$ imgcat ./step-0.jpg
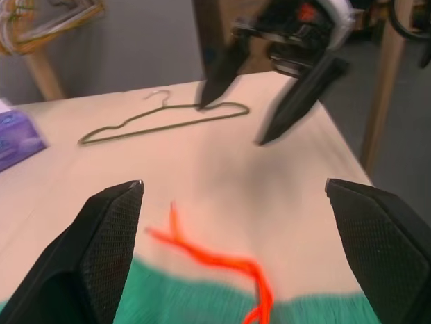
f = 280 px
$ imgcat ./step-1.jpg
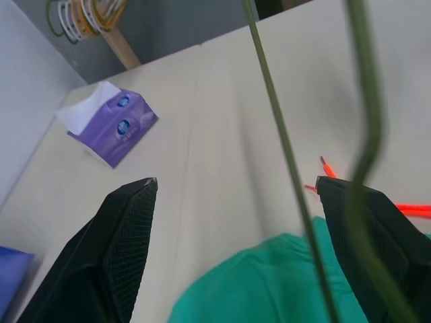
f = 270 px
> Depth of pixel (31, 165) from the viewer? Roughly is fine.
Roughly 56 centimeters from the viewpoint.
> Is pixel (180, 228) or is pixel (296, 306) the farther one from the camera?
Looks like pixel (180, 228).
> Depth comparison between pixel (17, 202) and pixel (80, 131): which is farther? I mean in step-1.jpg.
I'd go with pixel (17, 202).
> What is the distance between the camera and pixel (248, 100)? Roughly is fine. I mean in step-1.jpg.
Maybe 40 centimeters.
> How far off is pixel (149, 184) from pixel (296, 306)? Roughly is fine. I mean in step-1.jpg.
About 17 centimeters.
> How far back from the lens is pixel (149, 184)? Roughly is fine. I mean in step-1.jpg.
Somewhere near 10 centimeters.
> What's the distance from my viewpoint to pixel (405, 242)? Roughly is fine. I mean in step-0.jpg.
About 6 centimeters.
